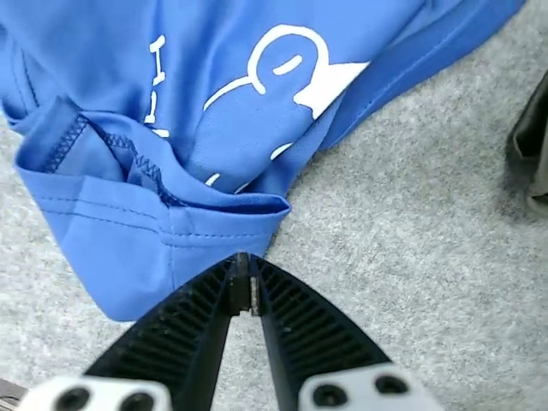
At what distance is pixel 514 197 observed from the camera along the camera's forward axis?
194 mm

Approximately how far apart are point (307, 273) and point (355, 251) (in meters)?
0.03

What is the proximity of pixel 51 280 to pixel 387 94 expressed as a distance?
201mm

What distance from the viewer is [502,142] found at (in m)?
0.18

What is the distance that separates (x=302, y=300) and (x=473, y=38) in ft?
0.41

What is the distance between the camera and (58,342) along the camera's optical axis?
233 millimetres

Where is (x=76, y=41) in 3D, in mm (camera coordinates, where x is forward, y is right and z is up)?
(155, -74, 63)

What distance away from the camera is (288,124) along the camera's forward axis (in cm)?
13.9

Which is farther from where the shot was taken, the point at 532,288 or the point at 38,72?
the point at 532,288

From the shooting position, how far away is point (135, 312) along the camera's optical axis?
161 mm

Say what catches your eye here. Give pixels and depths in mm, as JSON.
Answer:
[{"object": "blue shirt", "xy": [172, 103], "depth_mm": 156}]

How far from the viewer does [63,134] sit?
0.16 meters

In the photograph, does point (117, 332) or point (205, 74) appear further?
point (117, 332)

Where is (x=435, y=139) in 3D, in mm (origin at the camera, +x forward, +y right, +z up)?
(186, 82, 29)

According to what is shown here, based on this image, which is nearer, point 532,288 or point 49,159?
point 49,159

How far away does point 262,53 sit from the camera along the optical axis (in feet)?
0.46

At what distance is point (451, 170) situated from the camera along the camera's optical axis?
190 mm

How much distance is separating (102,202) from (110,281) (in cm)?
3.1
